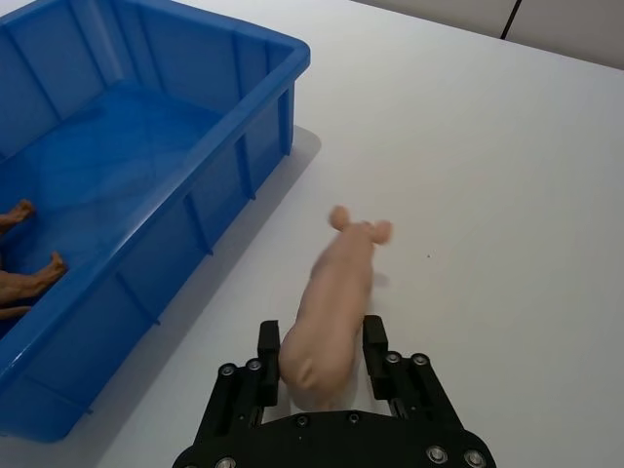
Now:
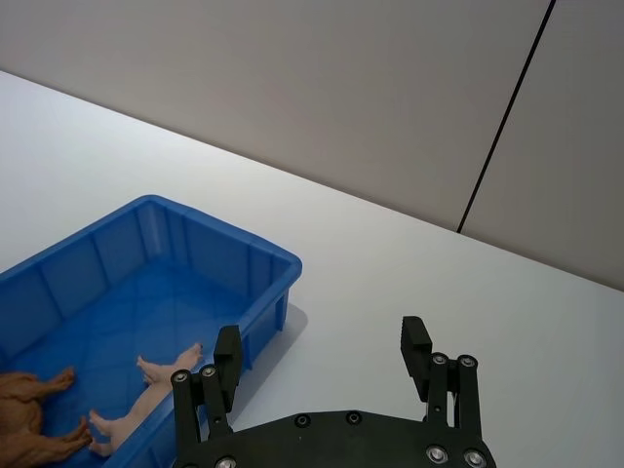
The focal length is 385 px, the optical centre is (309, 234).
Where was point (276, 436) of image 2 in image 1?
on the gripper
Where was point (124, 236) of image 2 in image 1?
[61, 43]
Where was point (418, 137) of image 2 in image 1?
out of view
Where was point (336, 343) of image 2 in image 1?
[359, 167]
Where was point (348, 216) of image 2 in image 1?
[361, 27]
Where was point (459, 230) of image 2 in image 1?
[504, 36]
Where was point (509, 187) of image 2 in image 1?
out of view
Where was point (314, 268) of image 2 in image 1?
[323, 87]
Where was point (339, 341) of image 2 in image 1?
[363, 165]
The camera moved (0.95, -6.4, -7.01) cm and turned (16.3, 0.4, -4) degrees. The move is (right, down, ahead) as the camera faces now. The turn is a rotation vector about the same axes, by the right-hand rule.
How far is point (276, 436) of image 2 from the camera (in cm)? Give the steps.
Same point in image 1: it moves with the camera, so can't triangulate
Estimated depth ≈ 10.7 cm
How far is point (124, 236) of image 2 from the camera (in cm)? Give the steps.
Same point in image 1: (61, 43)
Lens distortion: small
Corrected for the turn = (61, 43) rotated by (-16.3, -0.4, 4) degrees = (90, 150)
Shift in y = 150 − 236 = -86 px
Pixels from centre = 150 − 234 = -84 px
Depth = (focal length × move down − pixels from centre × move ahead) / shift = (385 × (-6.4) − (-84) × (-7.01)) / (-86) = (-2464 − 588.84) / (-86) = -3052.84 / (-86) = 35.5 cm
